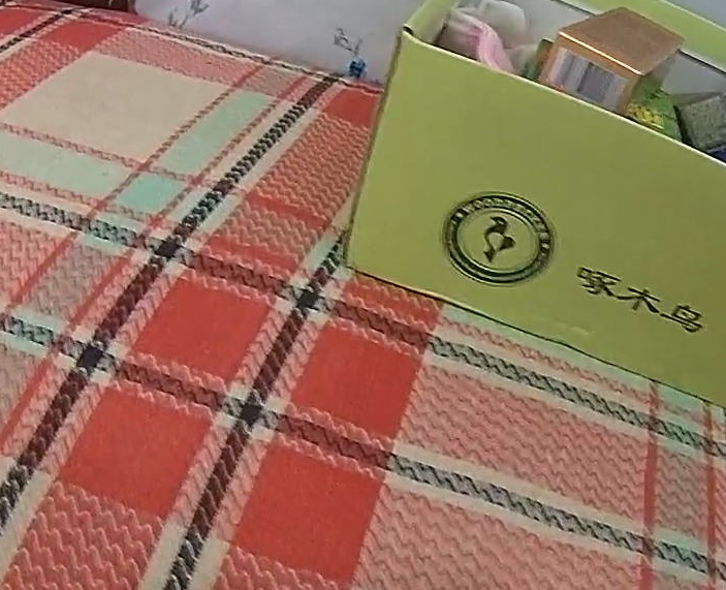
Question: I want to know how far the plaid cloth at (88, 349) is from the camera. Report lengths in cm.
Answer: 21.7 centimetres

Question: How far does the spot at (287, 544) lie from the point of view of this shot? Report lengths in cm.
Answer: 18.5 centimetres

Question: Tell me the distance from the camera to the spot at (86, 377). Report lengths in cm.
Answer: 21.0 centimetres

Question: What distance separates the spot at (261, 327) from the camera? Report lengths in cm.
Answer: 23.6 centimetres

Question: For the log: distance between the plaid cloth at (88, 349) and the spot at (580, 563)? Report lengths in cm.
Answer: 15.5 centimetres

Question: I need to know which of the spot at (442, 126) and the spot at (368, 26) is farther from the camera.
Answer: the spot at (368, 26)

Question: Please tell me the depth of the spot at (718, 444) as seen from the camera. Report lengths in cm.
Answer: 24.2 centimetres

Question: how far is the spot at (442, 126) from the spot at (368, 26) in real life
Report lengths in cm.
Answer: 18.6 centimetres

